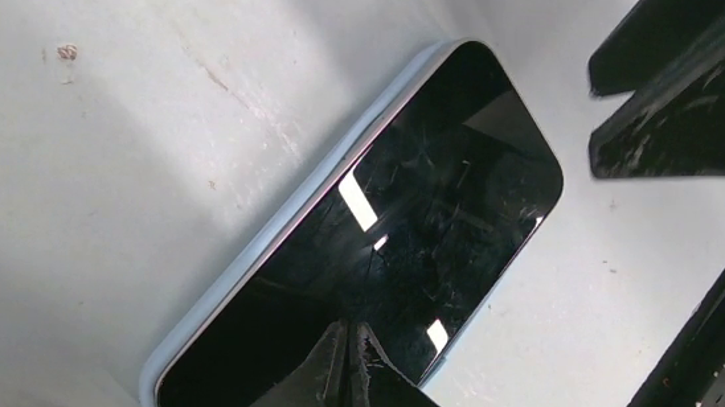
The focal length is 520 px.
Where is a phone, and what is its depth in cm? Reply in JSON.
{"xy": [412, 220], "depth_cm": 16.5}
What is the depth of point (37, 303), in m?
0.13
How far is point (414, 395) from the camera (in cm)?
9.0
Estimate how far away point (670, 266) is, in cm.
24.7
